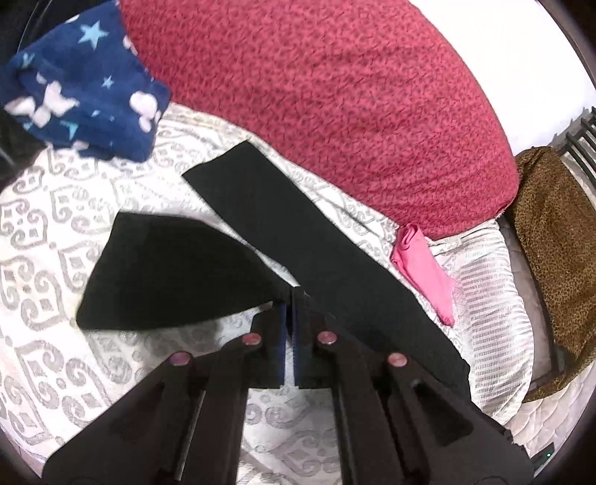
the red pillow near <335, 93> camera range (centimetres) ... 37
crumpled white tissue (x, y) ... No crumpled white tissue in this image.
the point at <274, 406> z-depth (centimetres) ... 20
